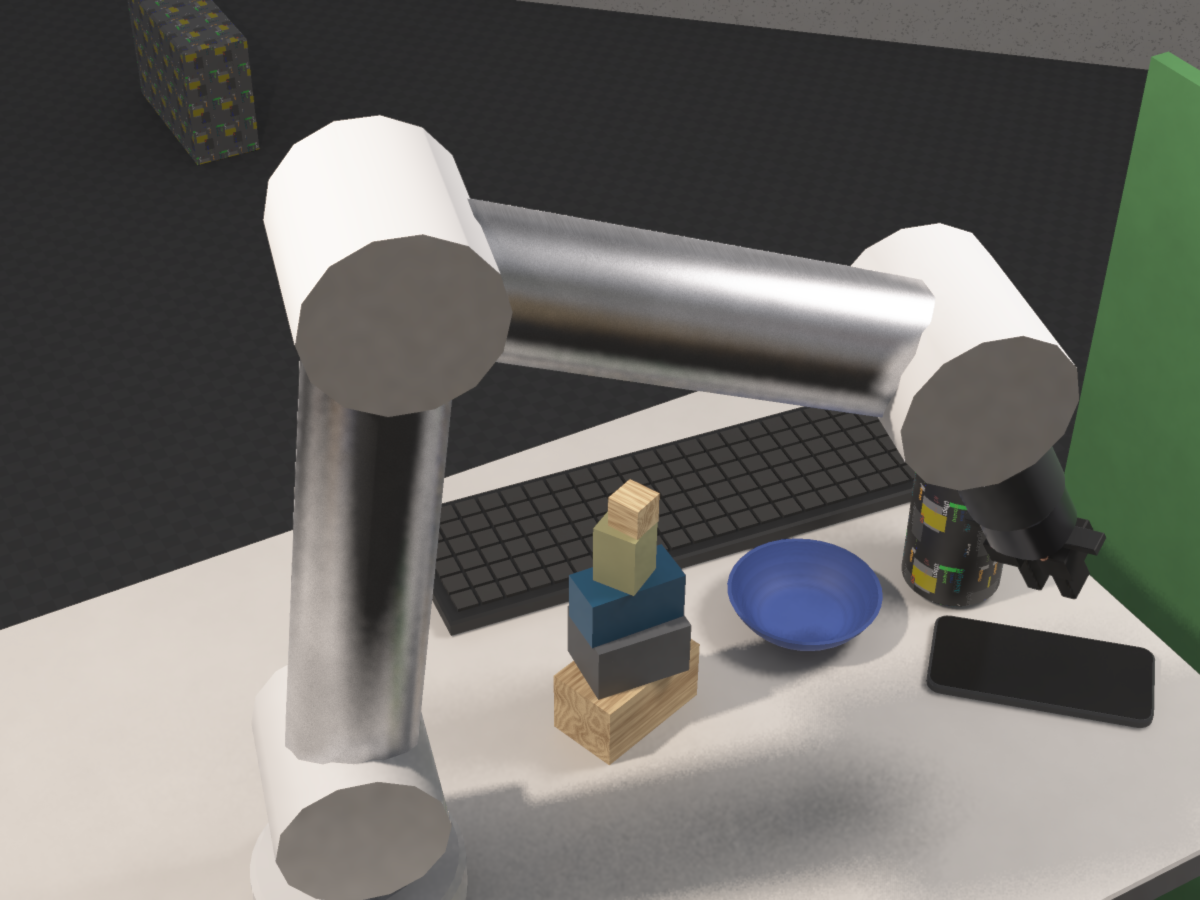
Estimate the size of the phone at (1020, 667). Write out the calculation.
Actual size ≈ 15.7 cm
Endpoints: (930, 652), (1154, 690)
Size in pixels = √((1154 − 930)² + (690 − 652)²) = 227 px
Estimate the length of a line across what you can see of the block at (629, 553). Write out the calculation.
Actual size ≈ 4.0 cm
Endpoints: (593, 552), (655, 555)
Size in pixels = √((655 − 593)² + (555 − 552)²) = 62 px
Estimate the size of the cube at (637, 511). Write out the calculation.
Actual size ≈ 3.6 cm
Endpoints: (609, 497), (657, 521)
Size in pixels = √((657 − 609)² + (521 − 497)²) = 54 px
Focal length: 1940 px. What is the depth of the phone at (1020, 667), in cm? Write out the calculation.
Distance = focal length × actual size / size in pixels = 1940 × 15.7 / 227 = 134.2 cm
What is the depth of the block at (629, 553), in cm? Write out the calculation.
Distance = focal length × actual size / size in pixels = 1940 × 4.0 / 62 = 125.2 cm
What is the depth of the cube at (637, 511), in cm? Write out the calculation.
Distance = focal length × actual size / size in pixels = 1940 × 3.6 / 54 = 129.3 cm
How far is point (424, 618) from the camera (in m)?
1.065
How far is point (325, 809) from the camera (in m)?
1.091
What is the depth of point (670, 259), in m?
0.968
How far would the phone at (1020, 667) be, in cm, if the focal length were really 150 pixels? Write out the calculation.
Distance = focal length × actual size / size in pixels = 150 × 15.7 / 227 = 10.4 cm
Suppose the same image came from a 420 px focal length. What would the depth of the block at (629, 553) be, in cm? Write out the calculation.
Distance = focal length × actual size / size in pixels = 420 × 4.0 / 62 = 27.1 cm
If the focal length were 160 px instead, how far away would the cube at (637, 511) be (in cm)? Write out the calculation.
Distance = focal length × actual size / size in pixels = 160 × 3.6 / 54 = 10.7 cm
